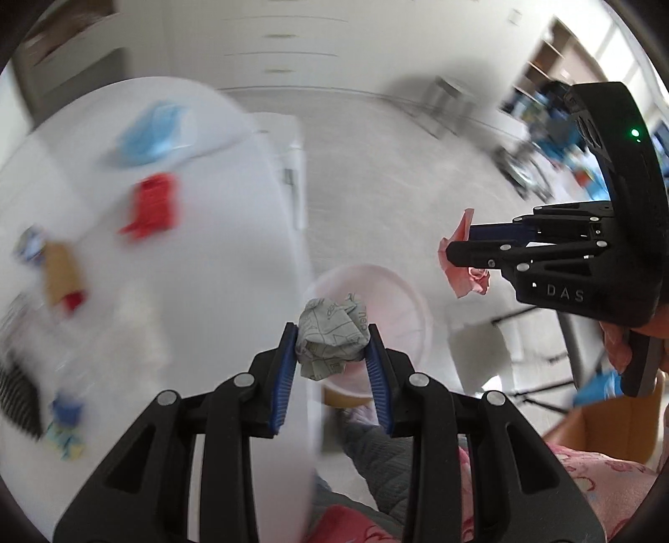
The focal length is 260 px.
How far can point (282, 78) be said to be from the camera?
1.464 meters

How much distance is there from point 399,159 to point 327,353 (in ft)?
5.039

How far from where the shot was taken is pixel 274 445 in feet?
0.557

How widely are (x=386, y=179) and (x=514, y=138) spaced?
2.067 metres

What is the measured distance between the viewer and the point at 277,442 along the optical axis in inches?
6.72

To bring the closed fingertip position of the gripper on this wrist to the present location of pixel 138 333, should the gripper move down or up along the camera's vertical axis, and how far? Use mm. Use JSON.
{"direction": "down", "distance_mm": 22}

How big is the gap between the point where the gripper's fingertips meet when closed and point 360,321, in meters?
0.026

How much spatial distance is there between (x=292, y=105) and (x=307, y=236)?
1.079 meters

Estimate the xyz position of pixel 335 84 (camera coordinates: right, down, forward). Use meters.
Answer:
(0.040, -1.413, 1.567)

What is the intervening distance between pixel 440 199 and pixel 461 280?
133.9 cm

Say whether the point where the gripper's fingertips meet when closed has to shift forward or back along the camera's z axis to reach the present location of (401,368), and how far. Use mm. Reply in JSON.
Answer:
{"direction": "back", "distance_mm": 46}

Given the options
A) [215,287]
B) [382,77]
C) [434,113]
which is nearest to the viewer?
[215,287]

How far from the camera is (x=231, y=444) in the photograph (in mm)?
50

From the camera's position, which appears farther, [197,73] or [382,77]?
[382,77]

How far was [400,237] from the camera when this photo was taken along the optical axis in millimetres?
1165

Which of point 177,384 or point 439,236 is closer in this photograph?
point 177,384

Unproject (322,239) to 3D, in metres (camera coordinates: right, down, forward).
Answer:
(-0.033, -0.139, 1.095)

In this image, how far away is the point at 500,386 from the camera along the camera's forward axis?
3.130ft

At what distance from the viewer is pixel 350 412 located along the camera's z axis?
31.91 inches

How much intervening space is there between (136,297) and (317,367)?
0.652ft

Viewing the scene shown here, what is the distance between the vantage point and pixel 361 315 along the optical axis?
4.61 inches

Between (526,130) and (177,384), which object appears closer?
(177,384)

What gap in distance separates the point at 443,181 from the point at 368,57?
106.1cm

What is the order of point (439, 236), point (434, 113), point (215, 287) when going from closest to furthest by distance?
point (215, 287) → point (439, 236) → point (434, 113)

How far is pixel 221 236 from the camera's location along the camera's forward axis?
0.233m

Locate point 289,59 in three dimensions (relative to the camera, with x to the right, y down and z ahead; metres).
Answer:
(-0.280, -1.479, 1.322)

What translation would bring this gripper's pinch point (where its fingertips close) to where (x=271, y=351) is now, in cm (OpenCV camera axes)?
(-2.2, -0.4, -3.6)
